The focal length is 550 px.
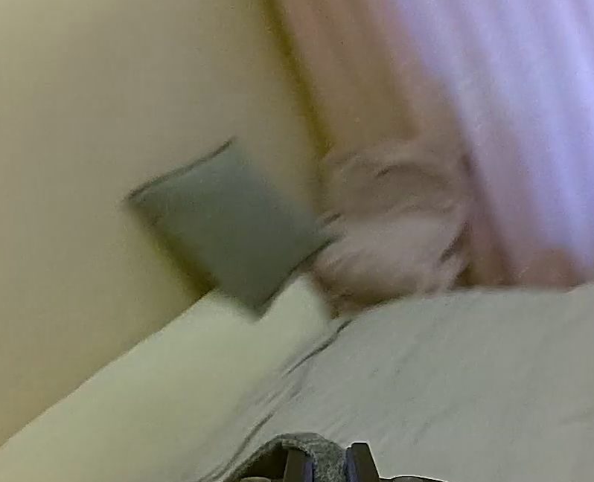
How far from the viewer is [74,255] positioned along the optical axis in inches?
44.65

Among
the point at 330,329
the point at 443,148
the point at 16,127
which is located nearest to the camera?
the point at 16,127

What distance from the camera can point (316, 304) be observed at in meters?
1.416

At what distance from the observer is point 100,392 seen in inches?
38.38

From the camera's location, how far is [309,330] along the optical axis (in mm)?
1341

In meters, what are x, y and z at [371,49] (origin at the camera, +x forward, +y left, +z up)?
(1.812, -0.244, 0.663)

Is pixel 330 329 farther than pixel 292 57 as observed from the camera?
No

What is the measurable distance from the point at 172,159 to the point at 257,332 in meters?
0.522

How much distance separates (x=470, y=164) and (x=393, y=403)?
102.2cm

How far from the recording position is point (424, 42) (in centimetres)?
169.8

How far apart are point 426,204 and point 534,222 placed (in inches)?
14.42

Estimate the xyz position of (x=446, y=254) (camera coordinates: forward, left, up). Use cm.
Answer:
(150.6, -41.6, -3.0)

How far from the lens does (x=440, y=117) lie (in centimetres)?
175.4

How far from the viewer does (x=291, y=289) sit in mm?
1380

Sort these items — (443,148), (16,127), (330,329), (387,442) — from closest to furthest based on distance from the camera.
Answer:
(387,442)
(16,127)
(330,329)
(443,148)

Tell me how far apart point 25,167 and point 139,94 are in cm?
40.4

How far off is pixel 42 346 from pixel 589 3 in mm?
1701

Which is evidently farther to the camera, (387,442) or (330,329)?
(330,329)

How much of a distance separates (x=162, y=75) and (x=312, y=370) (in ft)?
2.914

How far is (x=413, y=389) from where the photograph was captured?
982 millimetres

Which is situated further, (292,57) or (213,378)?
(292,57)

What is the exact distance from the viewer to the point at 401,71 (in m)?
1.760

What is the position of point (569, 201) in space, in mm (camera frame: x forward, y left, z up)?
(1606, -853, 152)
